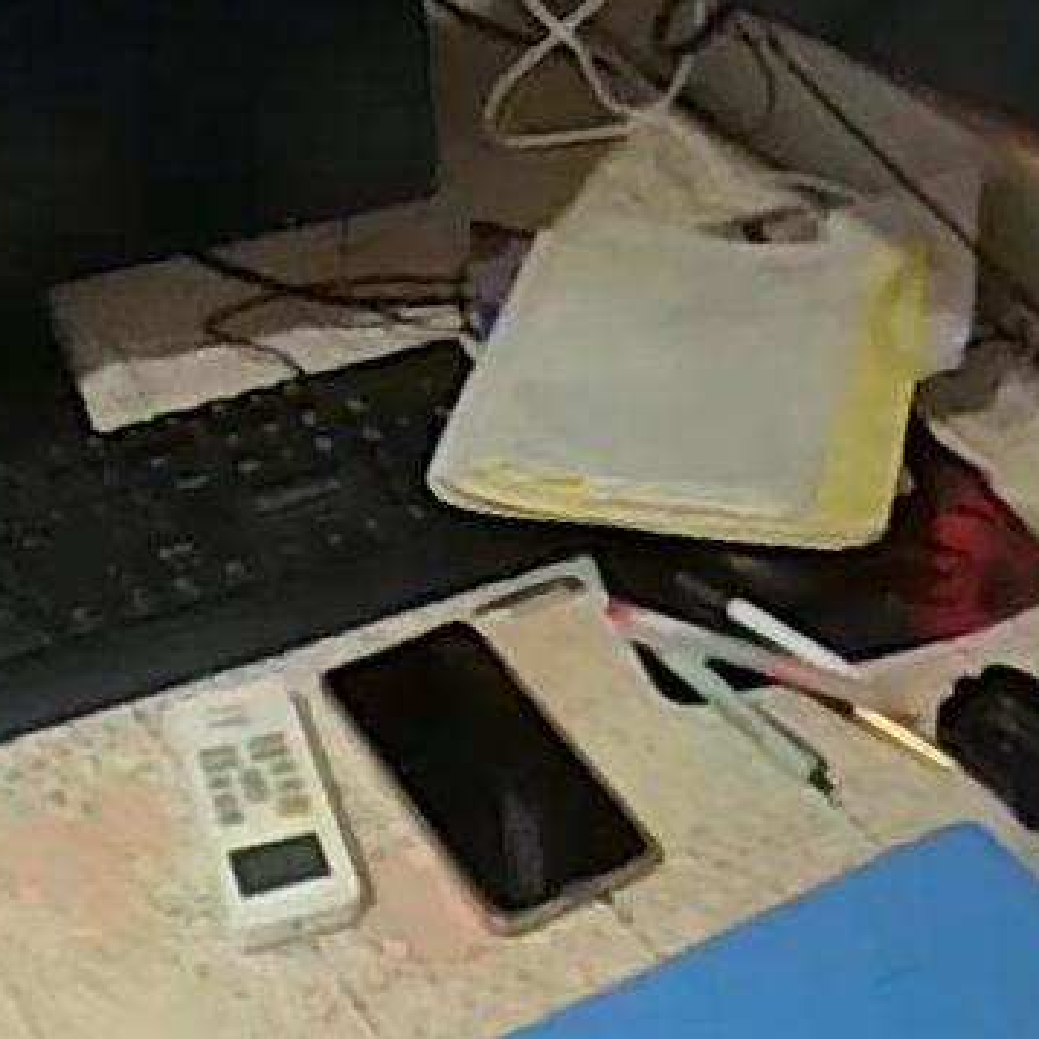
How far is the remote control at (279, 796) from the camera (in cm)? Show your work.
Edge pixels: (229, 687), (307, 935)
Actual size parallel to the image plane ≈ 10.7 cm
Size in pixels = √((307 − 229)² + (935 − 687)²) = 260 px
Focal length ≈ 2080 px
Distance = focal length × actual size ÷ size in pixels = 2080 × 10.7 ÷ 260 = 85.6 cm
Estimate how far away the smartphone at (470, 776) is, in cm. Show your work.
Edge pixels: (384, 647), (587, 904)
Actual size parallel to the image plane ≈ 13.7 cm
Size in pixels = √((587 − 384)² + (904 − 647)²) = 328 px
Distance = focal length × actual size ÷ size in pixels = 2080 × 13.7 ÷ 328 = 86.9 cm
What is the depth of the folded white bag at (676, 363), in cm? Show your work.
Edge pixels: (464, 382), (920, 382)
Actual size parallel to the image plane ≈ 21.9 cm
Size in pixels = 920 − 464 = 456 px
Distance = focal length × actual size ÷ size in pixels = 2080 × 21.9 ÷ 456 = 99.9 cm
